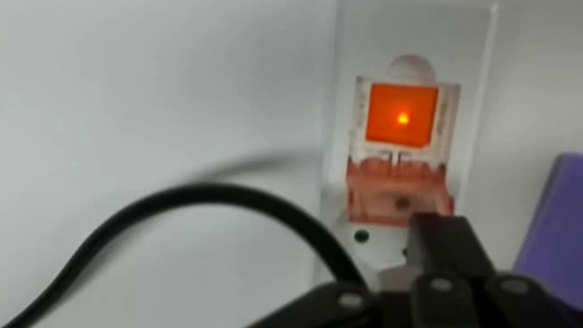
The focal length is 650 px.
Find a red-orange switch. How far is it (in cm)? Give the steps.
Position in the image: (402, 103)
Endpoints: (368, 111), (434, 118)
Size in pixels = √((434 - 368)² + (118 - 111)²) = 66 px
Physical size ≈ 2.1 cm
Depth = focal length · physical size / size in pixels = 650 · 2.1 / 66 = 20.7 cm
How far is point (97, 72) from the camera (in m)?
0.241
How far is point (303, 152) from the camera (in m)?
0.254
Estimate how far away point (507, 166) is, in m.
0.258
